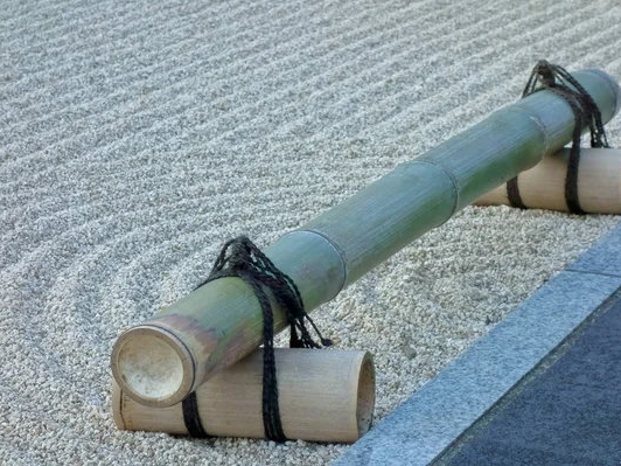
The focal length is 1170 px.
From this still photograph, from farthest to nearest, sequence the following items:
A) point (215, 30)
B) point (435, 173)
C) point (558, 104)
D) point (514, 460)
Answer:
point (215, 30) → point (558, 104) → point (435, 173) → point (514, 460)

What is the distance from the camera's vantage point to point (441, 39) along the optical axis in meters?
6.62

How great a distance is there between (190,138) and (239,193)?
69cm

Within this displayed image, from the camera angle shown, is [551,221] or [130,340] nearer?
[130,340]

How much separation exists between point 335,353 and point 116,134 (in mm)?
2645

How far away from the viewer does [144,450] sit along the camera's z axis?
2.90 metres

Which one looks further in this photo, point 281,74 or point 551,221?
point 281,74

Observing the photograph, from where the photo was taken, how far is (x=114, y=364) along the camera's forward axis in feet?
8.91

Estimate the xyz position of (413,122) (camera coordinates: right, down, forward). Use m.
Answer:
(0.48, -0.51, 5.38)

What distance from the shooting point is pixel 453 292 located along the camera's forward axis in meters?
3.73

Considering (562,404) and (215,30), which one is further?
(215,30)

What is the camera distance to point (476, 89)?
5.83 m

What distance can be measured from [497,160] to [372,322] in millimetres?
723

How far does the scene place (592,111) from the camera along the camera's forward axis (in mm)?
4368

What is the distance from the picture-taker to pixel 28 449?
9.64 ft

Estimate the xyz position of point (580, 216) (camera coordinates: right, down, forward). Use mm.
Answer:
(1018, -62, 4399)

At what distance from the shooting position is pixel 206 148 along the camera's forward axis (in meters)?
5.08

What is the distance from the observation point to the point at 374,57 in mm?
6290

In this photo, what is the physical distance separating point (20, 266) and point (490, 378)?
180 cm

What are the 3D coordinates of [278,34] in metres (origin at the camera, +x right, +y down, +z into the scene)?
(-0.18, -1.13, 6.62)

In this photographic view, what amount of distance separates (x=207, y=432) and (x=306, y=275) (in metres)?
0.47

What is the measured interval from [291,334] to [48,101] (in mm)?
3007

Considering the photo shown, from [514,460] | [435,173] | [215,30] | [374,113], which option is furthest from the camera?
[215,30]
